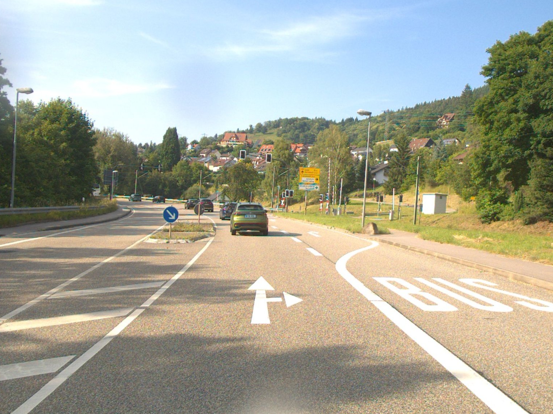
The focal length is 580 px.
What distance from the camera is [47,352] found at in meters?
6.19

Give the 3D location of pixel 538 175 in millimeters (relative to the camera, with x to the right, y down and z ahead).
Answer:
(23078, -2686, 50587)

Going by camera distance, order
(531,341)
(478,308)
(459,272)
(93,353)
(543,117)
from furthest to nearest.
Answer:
(543,117) > (459,272) > (478,308) > (531,341) > (93,353)

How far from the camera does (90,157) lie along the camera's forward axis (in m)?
60.3

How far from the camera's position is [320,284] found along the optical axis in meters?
11.6

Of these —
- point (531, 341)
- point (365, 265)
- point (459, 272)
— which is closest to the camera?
point (531, 341)

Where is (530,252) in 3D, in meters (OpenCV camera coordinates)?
(7.63, 1.32, 17.27)

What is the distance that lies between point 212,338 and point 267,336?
0.65 meters

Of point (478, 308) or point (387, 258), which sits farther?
point (387, 258)

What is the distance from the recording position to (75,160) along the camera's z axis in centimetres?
6233

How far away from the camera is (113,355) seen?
6158mm

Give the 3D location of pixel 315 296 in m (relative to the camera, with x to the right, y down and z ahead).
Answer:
(0.68, 1.48, 10.06)

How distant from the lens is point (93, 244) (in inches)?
849

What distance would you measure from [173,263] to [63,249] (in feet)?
19.3

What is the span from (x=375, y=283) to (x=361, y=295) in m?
1.83

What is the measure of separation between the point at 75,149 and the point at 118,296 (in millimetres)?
52617

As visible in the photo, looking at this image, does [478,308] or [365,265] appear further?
[365,265]

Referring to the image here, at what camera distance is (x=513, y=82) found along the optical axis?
54287mm

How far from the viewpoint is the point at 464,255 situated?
17437 millimetres

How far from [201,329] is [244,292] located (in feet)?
9.79

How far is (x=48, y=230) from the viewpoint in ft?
99.1

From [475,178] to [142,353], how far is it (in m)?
58.9

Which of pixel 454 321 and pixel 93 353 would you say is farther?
pixel 454 321
